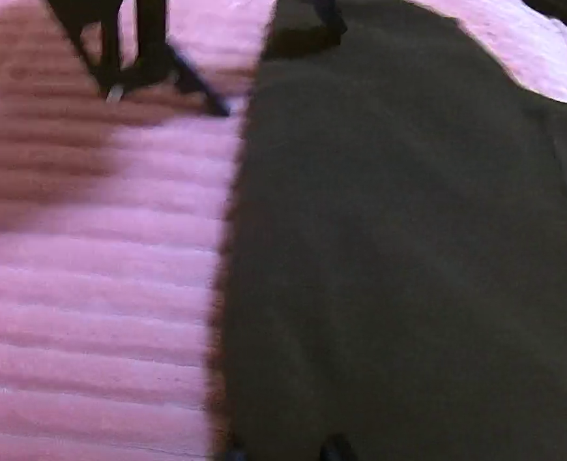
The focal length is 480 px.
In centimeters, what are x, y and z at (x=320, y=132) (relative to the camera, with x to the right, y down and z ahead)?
(1.5, -4.0, 18.9)

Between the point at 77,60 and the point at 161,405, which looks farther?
the point at 77,60

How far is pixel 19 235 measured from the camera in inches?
6.01

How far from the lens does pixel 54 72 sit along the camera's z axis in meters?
0.20

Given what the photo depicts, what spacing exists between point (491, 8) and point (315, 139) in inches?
11.83

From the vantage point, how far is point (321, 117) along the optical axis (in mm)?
195

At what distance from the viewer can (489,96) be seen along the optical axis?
240 millimetres

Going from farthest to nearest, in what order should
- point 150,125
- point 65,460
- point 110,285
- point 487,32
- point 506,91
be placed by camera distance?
point 487,32 → point 506,91 → point 150,125 → point 110,285 → point 65,460

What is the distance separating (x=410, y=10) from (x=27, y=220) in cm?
25.4

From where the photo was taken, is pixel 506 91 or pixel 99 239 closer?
pixel 99 239

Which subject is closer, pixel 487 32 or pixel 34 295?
pixel 34 295

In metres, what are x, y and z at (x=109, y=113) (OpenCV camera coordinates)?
(-0.075, -0.054, 0.195)

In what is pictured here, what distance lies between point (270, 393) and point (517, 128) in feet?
0.64

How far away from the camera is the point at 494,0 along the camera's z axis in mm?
381

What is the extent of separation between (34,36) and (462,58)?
0.24 m

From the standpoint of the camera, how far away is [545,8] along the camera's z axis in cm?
43.2

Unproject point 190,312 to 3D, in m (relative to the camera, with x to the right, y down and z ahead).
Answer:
(-0.031, 0.027, 0.155)

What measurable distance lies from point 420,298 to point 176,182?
0.331ft

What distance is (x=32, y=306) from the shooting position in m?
0.14

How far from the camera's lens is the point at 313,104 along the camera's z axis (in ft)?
0.65

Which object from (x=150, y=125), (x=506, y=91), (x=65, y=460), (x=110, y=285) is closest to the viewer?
(x=65, y=460)

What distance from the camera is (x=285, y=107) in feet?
0.64

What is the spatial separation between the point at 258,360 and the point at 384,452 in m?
0.05
